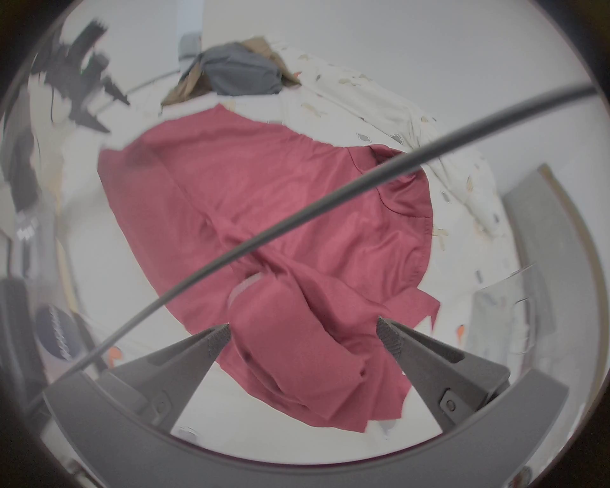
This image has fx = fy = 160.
For the log: distance between pixel x=186, y=175 and pixel x=321, y=267?
[a] 46.1 cm [b] 25.6 cm
[b] 25.6 cm
Which of pixel x=158, y=271 and pixel x=186, y=175 is the camera farther from?
[a] pixel x=186, y=175 [b] pixel x=158, y=271
[a] pixel x=186, y=175
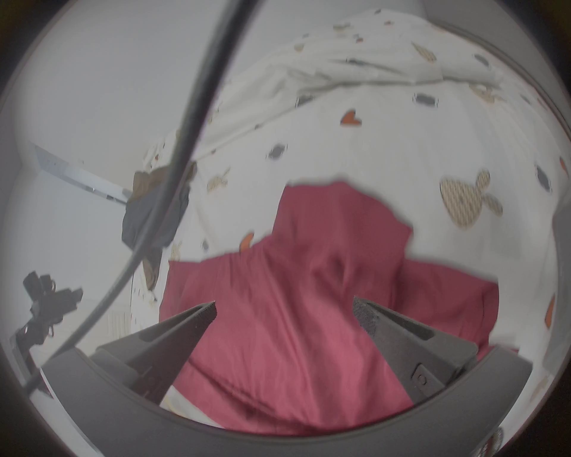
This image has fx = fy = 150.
For the log: distance between pixel x=310, y=155 and pixel x=260, y=296?
[a] 22.2 cm [b] 14.7 cm
[a] 22.2 cm
Which of pixel x=335, y=137 and pixel x=391, y=154 is the camera farther from?
[a] pixel x=335, y=137 [b] pixel x=391, y=154
[a] pixel x=335, y=137
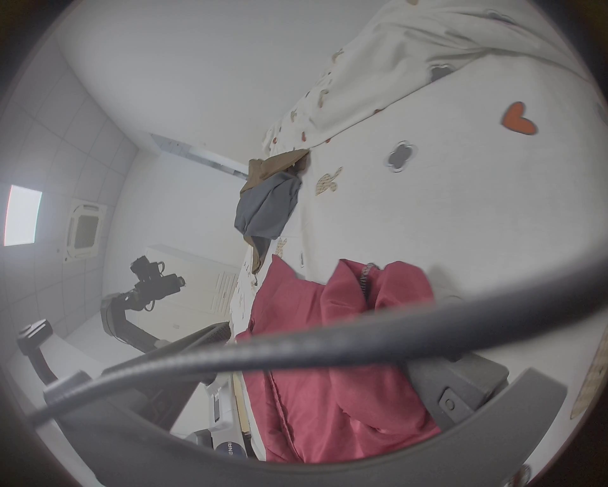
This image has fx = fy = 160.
For the log: distance between pixel x=432, y=123 and pixel x=211, y=307?
[a] 562.9 cm [b] 307.0 cm
[b] 307.0 cm
Which of pixel x=274, y=107 and pixel x=211, y=307 is the camera farther from?
[a] pixel x=274, y=107 [b] pixel x=211, y=307
[b] pixel x=211, y=307
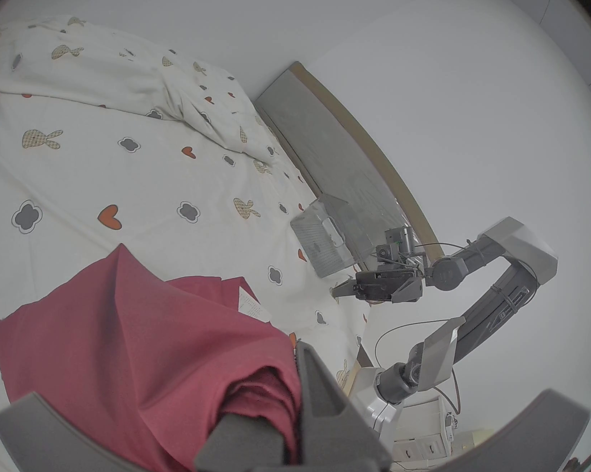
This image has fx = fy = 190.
For the log: distance between pixel x=227, y=263 and pixel x=271, y=127?
[a] 109.4 cm [b] 203.7 cm
[a] 109.4 cm
Which of pixel x=228, y=212 and pixel x=392, y=314 is the camera farther from?
[a] pixel x=228, y=212 [b] pixel x=392, y=314
[b] pixel x=392, y=314
